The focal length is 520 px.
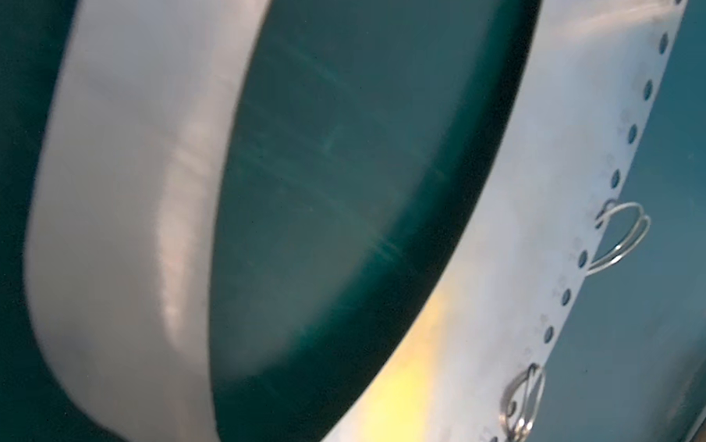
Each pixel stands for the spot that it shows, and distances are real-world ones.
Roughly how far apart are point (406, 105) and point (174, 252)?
4.6 cm

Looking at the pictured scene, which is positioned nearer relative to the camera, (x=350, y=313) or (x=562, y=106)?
(x=350, y=313)

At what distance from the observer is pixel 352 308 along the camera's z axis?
0.328 ft

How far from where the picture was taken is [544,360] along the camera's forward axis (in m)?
0.149

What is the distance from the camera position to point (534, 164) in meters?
0.120

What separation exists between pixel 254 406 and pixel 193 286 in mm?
27

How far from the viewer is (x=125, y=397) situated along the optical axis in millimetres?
74

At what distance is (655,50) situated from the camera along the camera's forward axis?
13.8 cm

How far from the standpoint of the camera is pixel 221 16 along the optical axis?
0.238ft

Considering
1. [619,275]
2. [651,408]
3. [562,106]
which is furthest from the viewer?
[651,408]

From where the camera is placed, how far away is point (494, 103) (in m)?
0.110

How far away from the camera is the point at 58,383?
0.225 feet

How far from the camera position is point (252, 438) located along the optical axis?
0.092 meters

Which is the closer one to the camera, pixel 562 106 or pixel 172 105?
pixel 172 105

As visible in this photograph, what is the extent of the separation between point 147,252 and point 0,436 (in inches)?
1.20

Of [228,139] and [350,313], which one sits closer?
[228,139]

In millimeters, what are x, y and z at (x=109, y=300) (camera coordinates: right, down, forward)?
(-34, 10, 70)

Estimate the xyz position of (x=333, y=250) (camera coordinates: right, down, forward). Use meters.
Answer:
(-0.004, 0.006, 0.094)

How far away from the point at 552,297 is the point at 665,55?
2.34 inches

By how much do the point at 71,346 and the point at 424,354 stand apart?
2.84 inches

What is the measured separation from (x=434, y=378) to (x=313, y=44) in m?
0.072

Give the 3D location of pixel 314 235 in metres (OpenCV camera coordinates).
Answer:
(-0.007, 0.003, 0.091)

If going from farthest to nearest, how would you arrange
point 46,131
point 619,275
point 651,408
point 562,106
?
1. point 651,408
2. point 619,275
3. point 562,106
4. point 46,131
